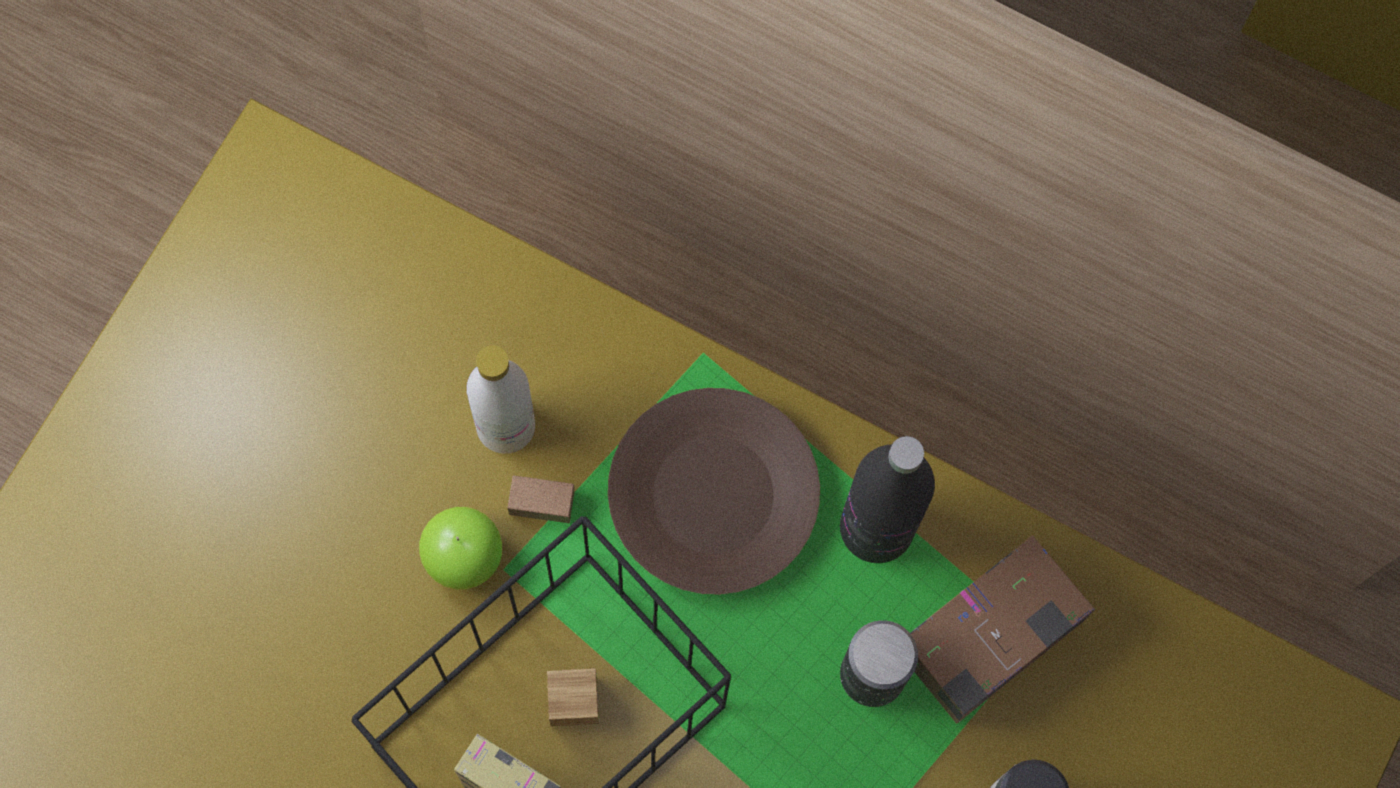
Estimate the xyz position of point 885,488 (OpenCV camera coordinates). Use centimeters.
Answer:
(17.1, 8.7, 230.3)

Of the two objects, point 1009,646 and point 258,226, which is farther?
point 258,226

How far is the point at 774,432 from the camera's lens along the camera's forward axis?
253.5 centimetres

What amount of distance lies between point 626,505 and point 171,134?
1.20 metres

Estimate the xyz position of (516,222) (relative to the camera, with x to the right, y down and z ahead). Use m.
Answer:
(-0.248, -0.232, 3.379)

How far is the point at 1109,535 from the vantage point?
10.757 feet

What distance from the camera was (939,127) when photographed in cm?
260.7

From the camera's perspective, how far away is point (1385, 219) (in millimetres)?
2285

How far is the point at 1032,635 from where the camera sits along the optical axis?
7.984 feet

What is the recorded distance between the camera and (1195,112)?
2.31 metres

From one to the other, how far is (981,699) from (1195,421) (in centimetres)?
71.9

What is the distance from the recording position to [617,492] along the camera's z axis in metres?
2.51

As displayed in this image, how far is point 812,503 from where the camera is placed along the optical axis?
8.230 ft

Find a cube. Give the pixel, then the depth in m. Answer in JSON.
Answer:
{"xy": [572, 697], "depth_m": 2.425}

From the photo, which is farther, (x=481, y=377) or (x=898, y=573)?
(x=898, y=573)

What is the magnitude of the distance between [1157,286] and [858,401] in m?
0.70

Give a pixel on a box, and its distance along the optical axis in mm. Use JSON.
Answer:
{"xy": [541, 499], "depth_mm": 2494}

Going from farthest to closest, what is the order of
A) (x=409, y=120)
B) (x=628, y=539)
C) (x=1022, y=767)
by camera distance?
(x=409, y=120) > (x=628, y=539) > (x=1022, y=767)

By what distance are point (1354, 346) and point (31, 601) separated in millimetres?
1366
